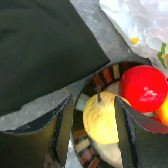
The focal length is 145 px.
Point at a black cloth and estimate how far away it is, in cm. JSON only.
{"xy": [26, 46], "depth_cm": 20.4}
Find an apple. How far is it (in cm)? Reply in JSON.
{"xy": [144, 88], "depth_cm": 20.8}
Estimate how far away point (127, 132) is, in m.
0.087
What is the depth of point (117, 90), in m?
0.265
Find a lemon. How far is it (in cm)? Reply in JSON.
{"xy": [102, 118], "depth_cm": 17.5}
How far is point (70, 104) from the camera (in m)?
0.126
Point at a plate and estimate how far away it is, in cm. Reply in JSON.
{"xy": [100, 77], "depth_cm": 25.0}
